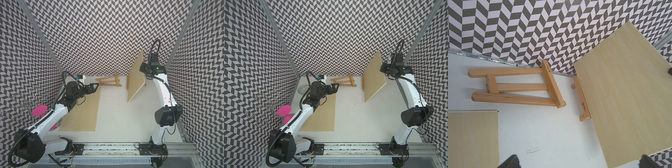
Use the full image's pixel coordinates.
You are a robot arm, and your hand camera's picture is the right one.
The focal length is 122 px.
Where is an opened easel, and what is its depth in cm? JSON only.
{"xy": [582, 100], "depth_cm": 53.0}
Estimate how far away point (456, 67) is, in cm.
35.4
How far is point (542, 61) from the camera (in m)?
0.494
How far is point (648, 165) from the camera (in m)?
0.076
